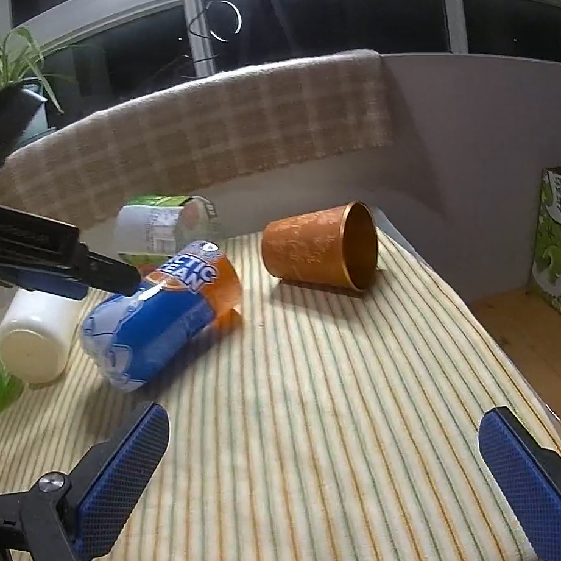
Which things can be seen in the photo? Cup, blue and orange container, white container, clear labelled container, striped cloth, checked cloth, plant, window, green box, black gripper parts
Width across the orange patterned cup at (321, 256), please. 6.6 centimetres.
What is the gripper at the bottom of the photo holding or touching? Nothing, its jaws are open
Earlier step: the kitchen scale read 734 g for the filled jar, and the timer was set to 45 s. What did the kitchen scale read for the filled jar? 734 g
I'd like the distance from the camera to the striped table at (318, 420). 21.2 centimetres.
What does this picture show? A robot's view of a table with a striped cloth, where a copper-coloured cup and several containers lie on their sides below a dark window.
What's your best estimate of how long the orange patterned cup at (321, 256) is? 10.0 centimetres.
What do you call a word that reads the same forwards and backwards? A palindrome
